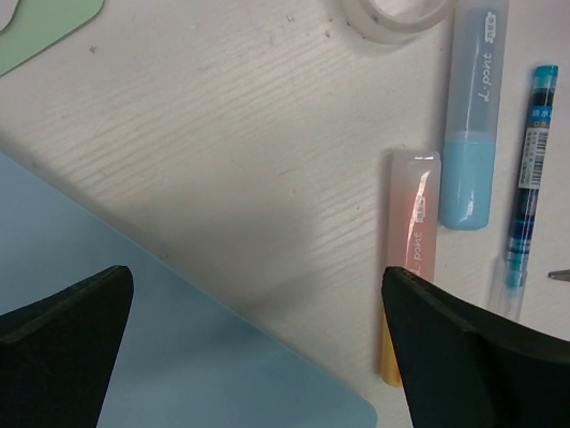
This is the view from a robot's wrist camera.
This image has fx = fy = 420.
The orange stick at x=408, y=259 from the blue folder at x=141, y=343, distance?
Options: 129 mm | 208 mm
129 mm

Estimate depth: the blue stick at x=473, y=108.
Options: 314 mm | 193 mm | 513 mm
193 mm

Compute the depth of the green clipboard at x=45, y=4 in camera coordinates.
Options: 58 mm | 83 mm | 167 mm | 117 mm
167 mm

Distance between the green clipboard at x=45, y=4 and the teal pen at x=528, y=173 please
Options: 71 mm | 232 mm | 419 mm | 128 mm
232 mm

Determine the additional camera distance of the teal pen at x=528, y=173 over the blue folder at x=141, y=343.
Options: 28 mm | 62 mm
28 mm

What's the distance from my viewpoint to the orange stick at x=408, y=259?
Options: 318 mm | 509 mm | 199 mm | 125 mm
199 mm

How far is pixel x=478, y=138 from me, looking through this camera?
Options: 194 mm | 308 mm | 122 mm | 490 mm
194 mm

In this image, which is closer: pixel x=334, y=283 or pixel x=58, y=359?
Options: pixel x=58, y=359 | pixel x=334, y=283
pixel x=58, y=359

